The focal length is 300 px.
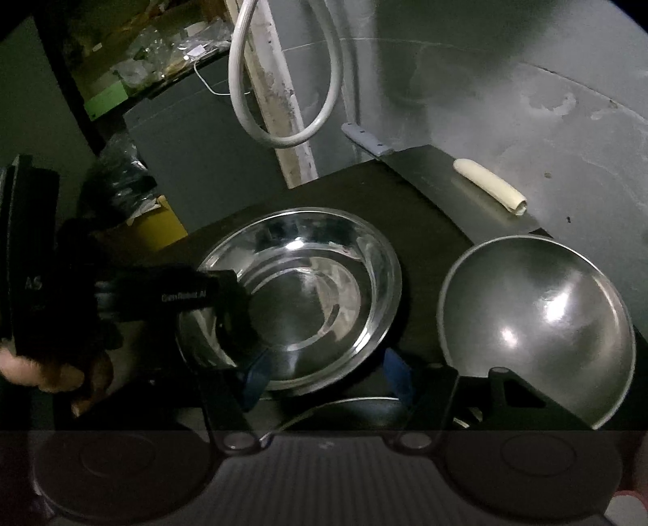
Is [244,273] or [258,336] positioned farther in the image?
[244,273]

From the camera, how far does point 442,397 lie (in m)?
0.073

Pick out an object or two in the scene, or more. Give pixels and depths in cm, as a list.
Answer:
- full matte bowl [539, 324]: 15.1 cm

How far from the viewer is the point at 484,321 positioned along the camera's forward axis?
0.502ft

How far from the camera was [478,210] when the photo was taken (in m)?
0.248

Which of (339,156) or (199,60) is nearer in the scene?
(339,156)

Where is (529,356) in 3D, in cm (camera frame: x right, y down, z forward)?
(12.2, 4.7, 14.8)

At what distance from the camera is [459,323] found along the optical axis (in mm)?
147

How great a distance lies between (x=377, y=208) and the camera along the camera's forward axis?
279mm

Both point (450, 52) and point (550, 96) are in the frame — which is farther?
point (450, 52)

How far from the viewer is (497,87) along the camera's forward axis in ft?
0.633

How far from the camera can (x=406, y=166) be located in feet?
1.006

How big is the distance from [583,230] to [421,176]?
173mm

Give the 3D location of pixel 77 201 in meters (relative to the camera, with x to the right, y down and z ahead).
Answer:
(-1.310, -0.404, 1.108)

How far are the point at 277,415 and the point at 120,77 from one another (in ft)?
5.885

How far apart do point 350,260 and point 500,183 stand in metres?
0.167

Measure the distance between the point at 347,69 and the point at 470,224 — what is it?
1.219 feet

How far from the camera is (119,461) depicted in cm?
3.9
